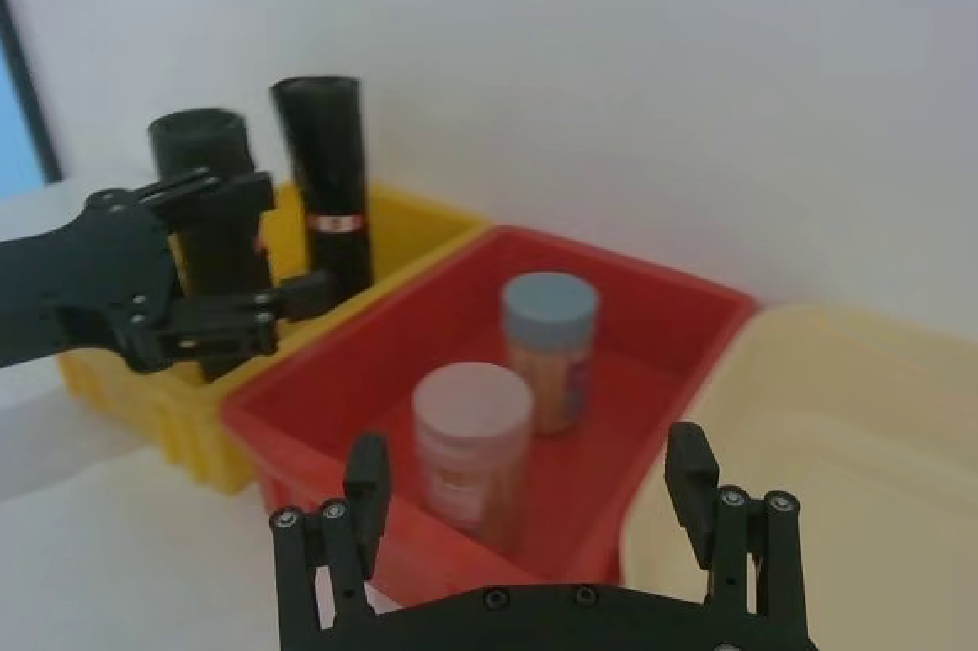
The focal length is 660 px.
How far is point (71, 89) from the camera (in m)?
0.71
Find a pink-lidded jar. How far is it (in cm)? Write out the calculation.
Location: (472, 404)
Edges: (415, 447), (524, 460)
Size in the image = √((524 − 415)² + (460 − 447)²) = 110 px
True size ≈ 4.5 cm
Distance from the camera = focal length × true size / size in the image = 660 × 4.5 / 110 = 27.0 cm
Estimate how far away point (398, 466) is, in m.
0.35
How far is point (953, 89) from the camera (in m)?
0.29
